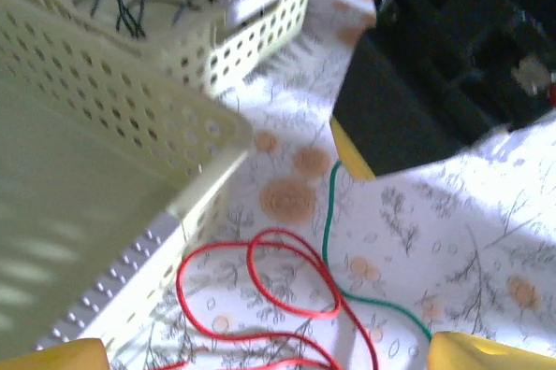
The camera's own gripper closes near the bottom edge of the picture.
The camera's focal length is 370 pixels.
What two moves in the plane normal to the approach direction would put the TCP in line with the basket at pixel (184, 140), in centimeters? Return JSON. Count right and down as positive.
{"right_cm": -4.5, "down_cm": -2.2}
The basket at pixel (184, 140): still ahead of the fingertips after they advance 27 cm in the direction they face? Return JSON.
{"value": false}
